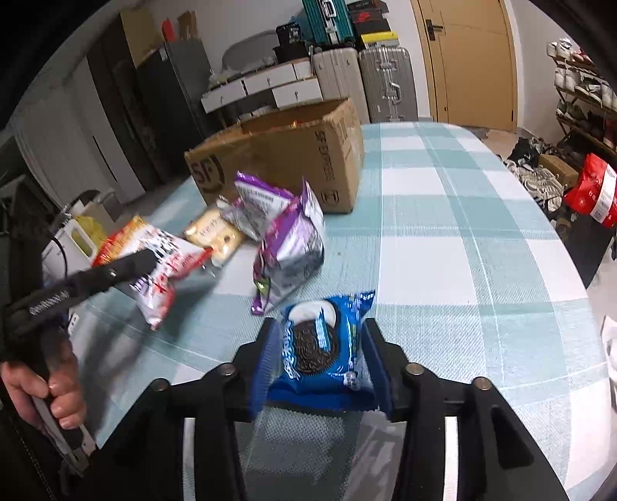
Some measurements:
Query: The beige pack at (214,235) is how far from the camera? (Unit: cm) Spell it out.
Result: Twenty-six centimetres
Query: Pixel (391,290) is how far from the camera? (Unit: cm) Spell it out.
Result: Eighteen centimetres
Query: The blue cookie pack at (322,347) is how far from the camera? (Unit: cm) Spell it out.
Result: Thirteen centimetres
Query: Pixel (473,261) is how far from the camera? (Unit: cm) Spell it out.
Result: Eighteen centimetres
